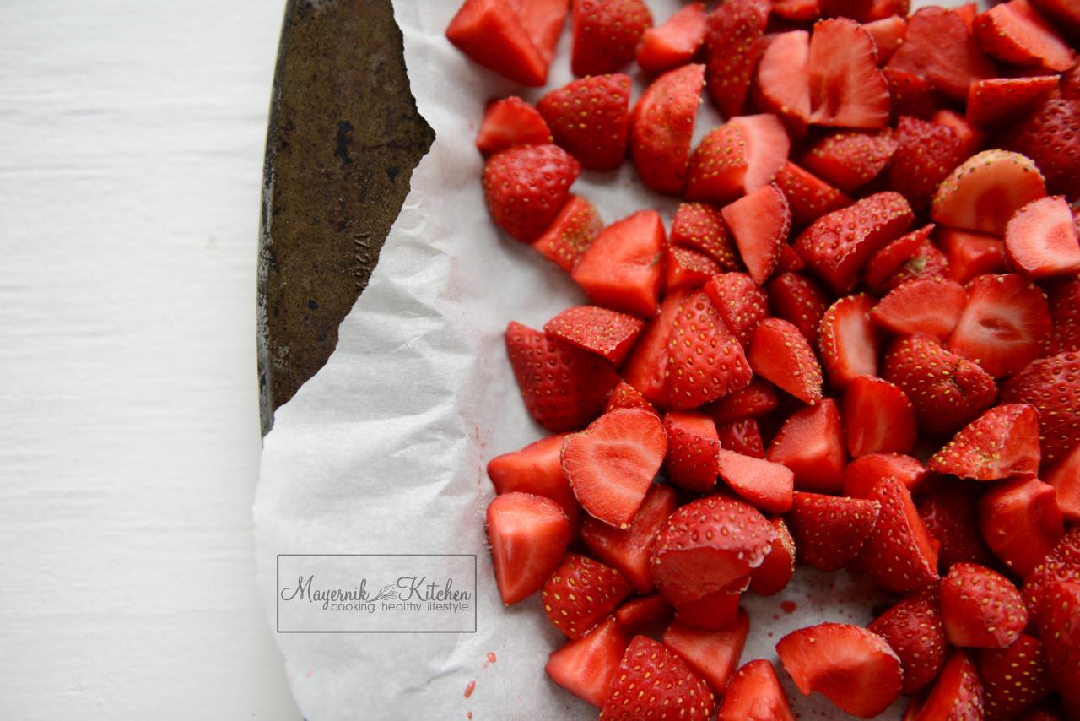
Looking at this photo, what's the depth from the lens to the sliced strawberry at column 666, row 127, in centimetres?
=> Seen from the camera, the sliced strawberry at column 666, row 127 lies at a depth of 23.3 cm.
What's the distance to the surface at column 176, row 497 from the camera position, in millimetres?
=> Seen from the camera, the surface at column 176, row 497 lies at a depth of 245 mm.
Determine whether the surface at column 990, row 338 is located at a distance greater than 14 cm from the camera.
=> yes
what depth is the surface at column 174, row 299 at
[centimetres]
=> From where the picture was taken, the surface at column 174, row 299 is about 25.2 cm away.
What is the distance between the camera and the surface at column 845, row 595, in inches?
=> The surface at column 845, row 595 sits 8.8 in from the camera.
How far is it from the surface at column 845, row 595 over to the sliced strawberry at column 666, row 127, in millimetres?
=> Going straight from the surface at column 845, row 595 to the sliced strawberry at column 666, row 127 covers 109 mm.
